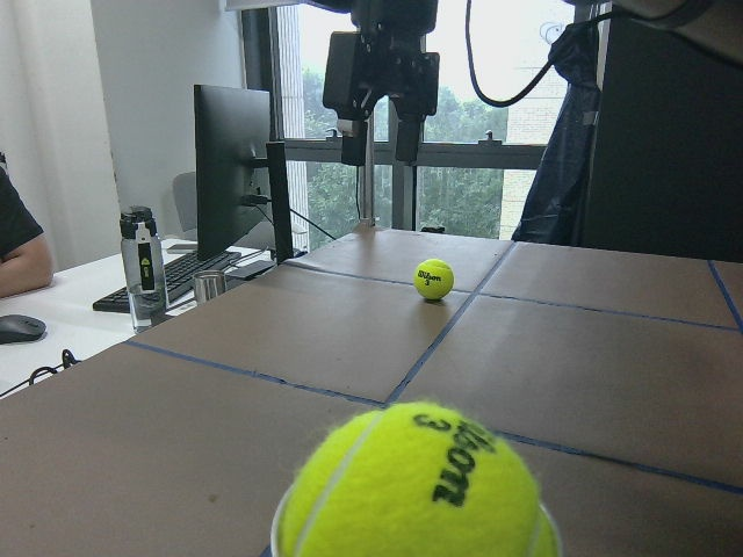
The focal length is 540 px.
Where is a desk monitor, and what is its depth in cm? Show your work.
Location: (236, 150)
Edges: (241, 90), (244, 235)
Apparent size = √((244 - 241)² + (235 - 90)²) = 145 px
Physical size ≈ 30.8 cm
Distance from the camera = focal length × physical size / apparent size = 540 × 30.8 / 145 = 114.7 cm
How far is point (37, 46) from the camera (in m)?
2.125
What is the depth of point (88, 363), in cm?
69.7
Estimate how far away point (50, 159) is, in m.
2.269
